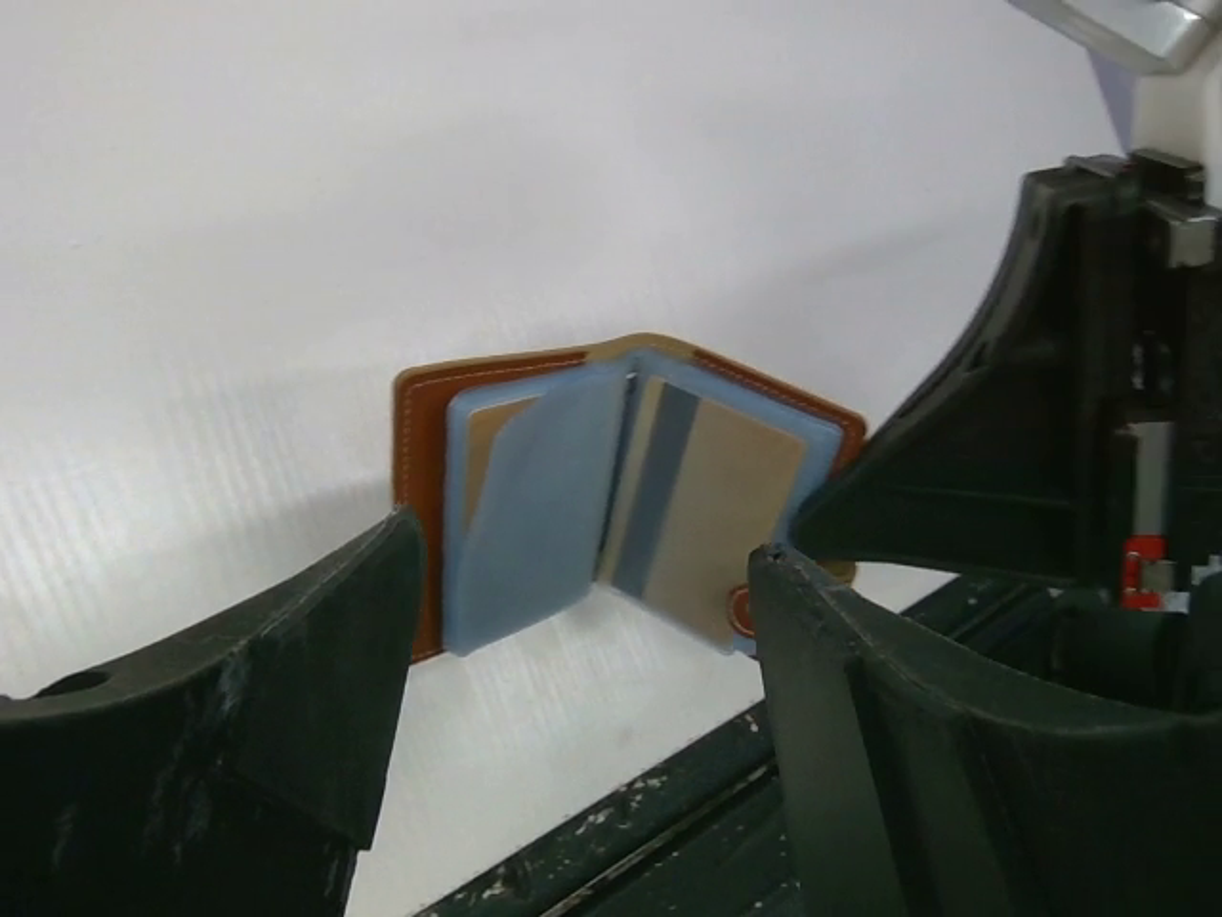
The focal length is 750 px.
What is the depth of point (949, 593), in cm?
41.2
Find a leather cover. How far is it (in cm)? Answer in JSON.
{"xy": [631, 467], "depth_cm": 24.4}
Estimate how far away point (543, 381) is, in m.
0.208
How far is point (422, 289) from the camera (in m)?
0.302
